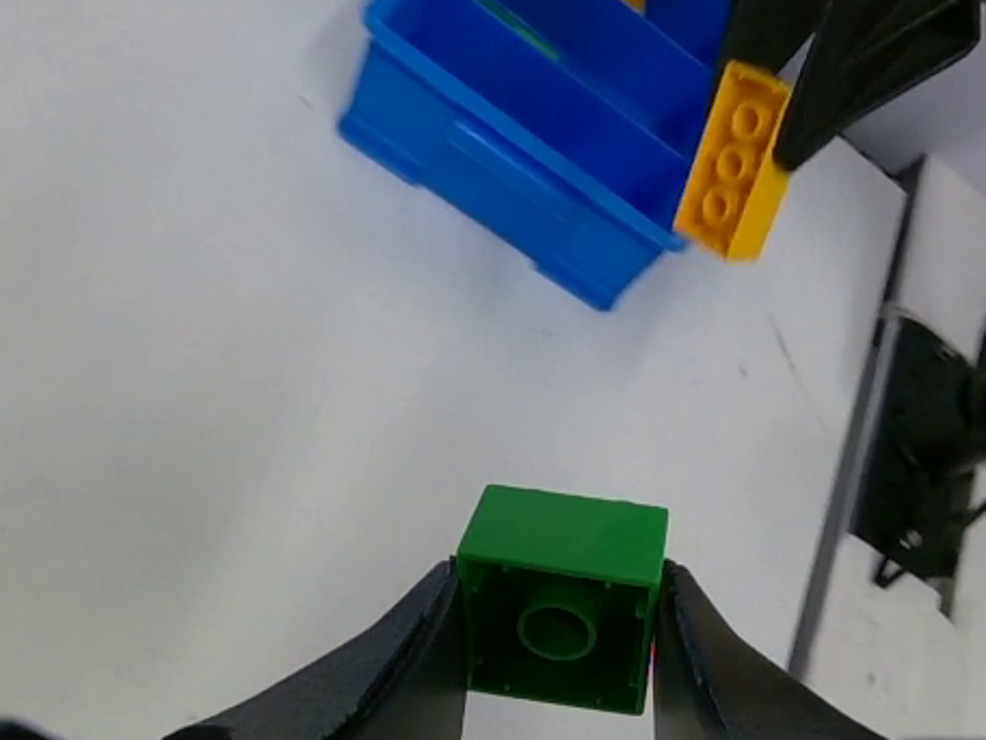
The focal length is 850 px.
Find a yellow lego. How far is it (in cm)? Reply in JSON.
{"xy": [736, 187], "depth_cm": 32.3}
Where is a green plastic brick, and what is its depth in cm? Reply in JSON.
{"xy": [558, 570], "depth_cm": 12.8}
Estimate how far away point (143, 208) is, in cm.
40.9
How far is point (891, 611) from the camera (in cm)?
55.6
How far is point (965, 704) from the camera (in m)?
0.577
